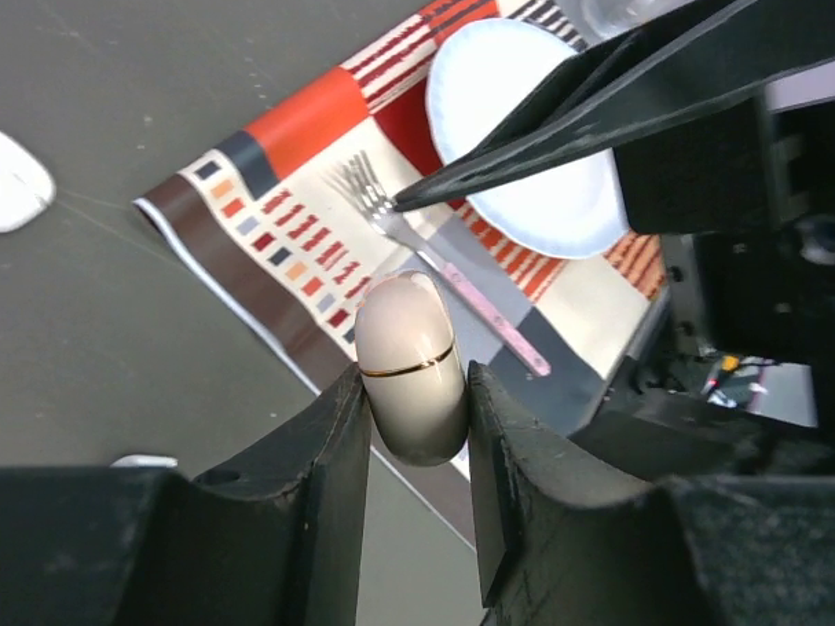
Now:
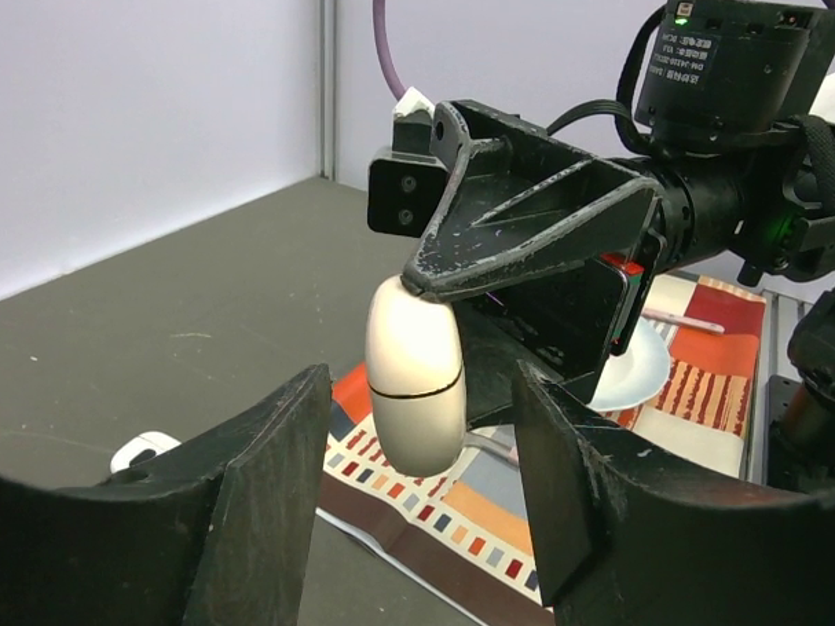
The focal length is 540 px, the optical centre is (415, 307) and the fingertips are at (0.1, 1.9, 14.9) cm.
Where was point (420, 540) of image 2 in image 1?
[327, 349]
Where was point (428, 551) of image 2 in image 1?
[334, 363]
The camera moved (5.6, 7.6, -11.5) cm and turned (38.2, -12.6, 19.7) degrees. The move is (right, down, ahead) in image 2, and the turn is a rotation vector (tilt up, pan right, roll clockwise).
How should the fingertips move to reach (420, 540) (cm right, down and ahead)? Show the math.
Match in image 1: (327, 349)
Lens distortion: small
With the camera's turn undone = (327, 349) rotated by (-38.2, 12.6, -19.7) degrees = (545, 812)
Parallax in y = 812 - 540 = 272 px
Pixels from centre = 812 - 307 = 505 px
Depth = (focal length × move down - pixels from centre × move ahead) / parallax = (540 × 7.6 - 505 × (-11.5)) / 272 = (4104 - (-5807.5)) / 272 = 9911.5 / 272 = 36.4 cm
Right of the camera = (x - centre x) × depth / focal length = (420 - 415) × 36.4 / 540 = 0.3 cm
Down from the camera = (y - centre y) × depth / focal length = (540 - 307) × 36.4 / 540 = 15.7 cm
From the fingertips = (right, down, depth) - fingertips = (0.3, 15.7, 36.4) - (0.1, 1.9, 14.9) = (0.2, 13.8, 21.5) cm
Would closing now pinch that exact spot? no
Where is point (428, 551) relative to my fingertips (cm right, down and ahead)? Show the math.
Match in image 1: (334, 363)
Lens distortion: small
With the camera's turn undone = (334, 363) rotated by (-38.2, 12.6, -19.7) degrees = (562, 835)
Parallax in y = 835 - 551 = 284 px
Pixels from centre = 835 - 307 = 528 px
Depth = (focal length × move down - pixels from centre × move ahead) / parallax = (540 × 7.6 - 528 × (-11.5)) / 284 = (4104 - (-6072)) / 284 = 10176 / 284 = 35.8 cm
Right of the camera = (x - centre x) × depth / focal length = (428 - 415) × 35.8 / 540 = 0.9 cm
Down from the camera = (y - centre y) × depth / focal length = (551 - 307) × 35.8 / 540 = 16.2 cm
From the fingertips = (right, down, depth) - fingertips = (0.9, 16.2, 35.8) - (0.1, 1.9, 14.9) = (0.8, 14.3, 20.9) cm
Would closing now pinch that exact spot? no
